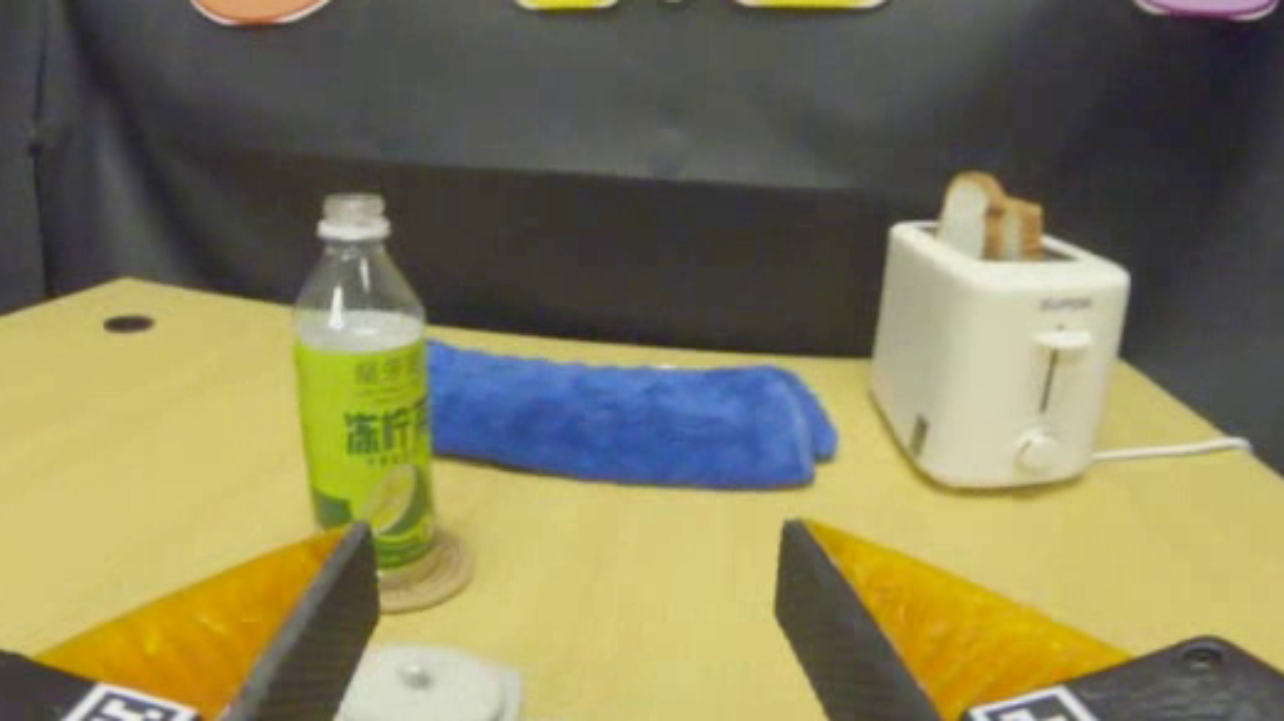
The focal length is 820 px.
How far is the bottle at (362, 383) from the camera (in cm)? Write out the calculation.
Physical size ≈ 5.7 cm
Edges: (299, 387), (425, 380)
Apparent size = √((425 - 299)² + (387 - 380)²) = 126 px
Distance from the camera = focal length · physical size / apparent size = 820 · 5.7 / 126 = 37.1 cm
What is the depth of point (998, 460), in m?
0.455
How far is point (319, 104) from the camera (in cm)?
90.2
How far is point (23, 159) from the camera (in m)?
1.033
